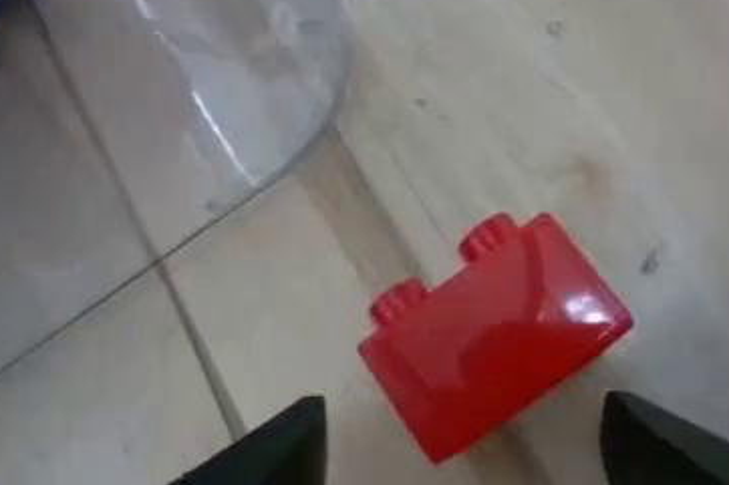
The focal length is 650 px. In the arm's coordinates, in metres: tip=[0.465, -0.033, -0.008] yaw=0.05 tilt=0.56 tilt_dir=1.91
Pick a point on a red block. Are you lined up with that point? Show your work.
Red block: pixel (478, 341)
Spot straight below the gripper: (470, 420)
Gap right in the picture ≈ 0.003 m
Gap up in the picture ≈ 0.010 m
Picture right, in the arm's axes = (cos(yaw), sin(yaw)) = (cos(0.05), sin(0.05)) = (0.999, 0.050)
Picture up, in the arm's axes = (-sin(yaw), cos(yaw)) = (-0.050, 0.999)
Move = gap right × picture right + gap up × picture up = 0.003 × (0.999, 0.050) + 0.010 × (-0.050, 0.999) = (0.002, 0.010) m
New position = tip + move = (0.465, -0.033) + (0.002, 0.010) = (0.467, -0.023) m
Distance to move = √(0.002² + 0.010²) = 0.010 m
Lined up (within 0.02 m)? 0.010 < 0.02, so yes
